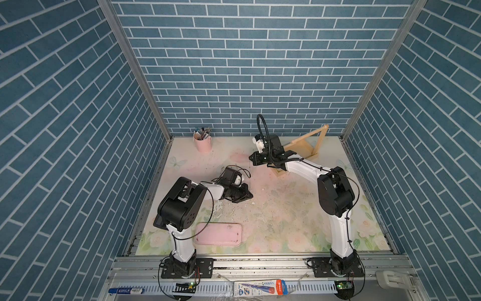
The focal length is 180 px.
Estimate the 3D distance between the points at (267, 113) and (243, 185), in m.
0.484
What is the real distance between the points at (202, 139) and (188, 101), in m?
0.233
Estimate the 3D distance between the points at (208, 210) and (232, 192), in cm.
18.0
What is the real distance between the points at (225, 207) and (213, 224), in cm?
11.0
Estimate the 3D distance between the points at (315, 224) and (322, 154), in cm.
43.0
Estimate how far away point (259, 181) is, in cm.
101.8
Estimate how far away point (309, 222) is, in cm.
87.9
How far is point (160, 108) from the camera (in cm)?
109.9
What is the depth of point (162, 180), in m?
1.033
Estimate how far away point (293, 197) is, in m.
0.963
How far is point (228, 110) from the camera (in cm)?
111.1
